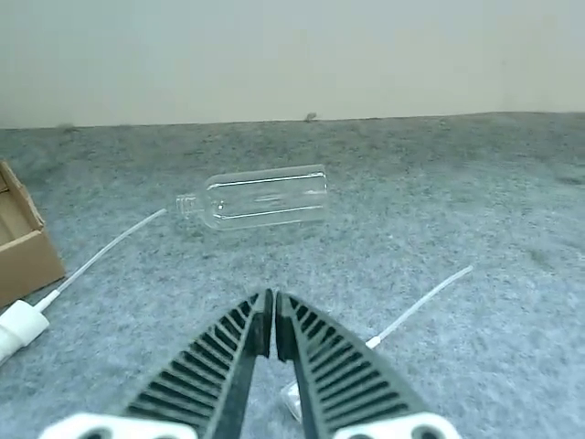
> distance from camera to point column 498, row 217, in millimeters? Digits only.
311
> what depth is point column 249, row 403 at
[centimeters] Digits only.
20.7
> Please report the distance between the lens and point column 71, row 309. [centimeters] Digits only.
26.0
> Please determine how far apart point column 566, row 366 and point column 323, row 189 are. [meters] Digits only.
0.206
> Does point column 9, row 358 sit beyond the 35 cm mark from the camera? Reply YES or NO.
NO.
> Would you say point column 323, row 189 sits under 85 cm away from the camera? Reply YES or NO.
YES.
